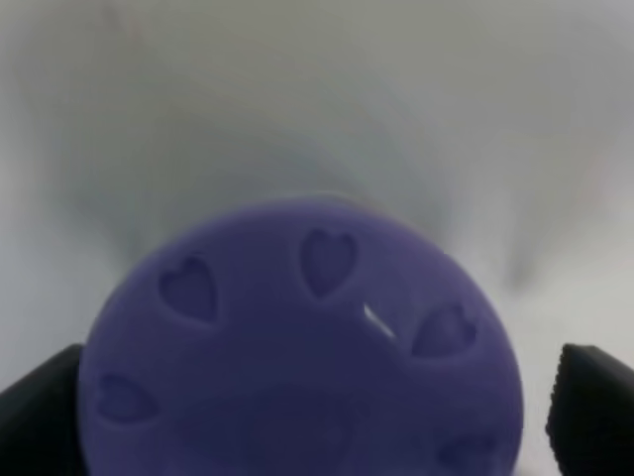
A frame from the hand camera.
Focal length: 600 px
Q: How far is the point at <373, 177> from me, looking through this camera? Roughly is fine.
A: About 6 inches.
Q: How far does the camera sit from the point at <97, 92>? Roughly is fine.
A: About 6 inches.
Q: Distance of the point at <349, 90> from the lens? Roughly is fine.
A: About 6 inches.
Q: Is the point at <433, 45> nearer than 3 inches to the camera or not? (Y/N)
A: N.
